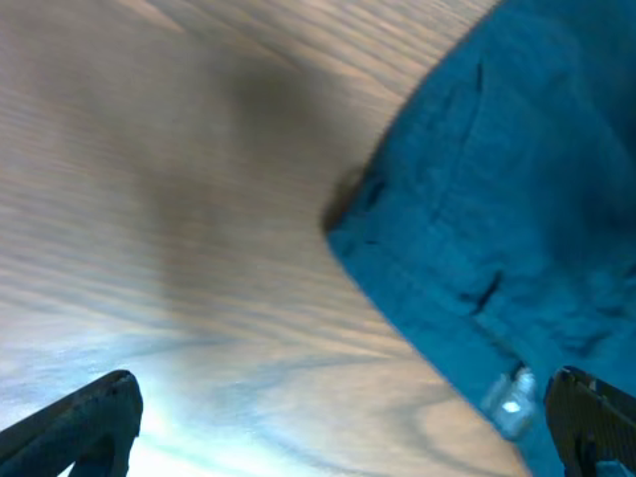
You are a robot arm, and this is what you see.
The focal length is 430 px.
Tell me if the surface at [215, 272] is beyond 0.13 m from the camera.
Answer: Yes.
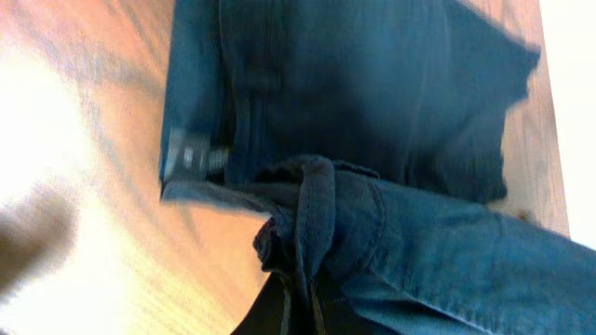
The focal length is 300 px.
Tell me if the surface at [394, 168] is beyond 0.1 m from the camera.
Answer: Yes.
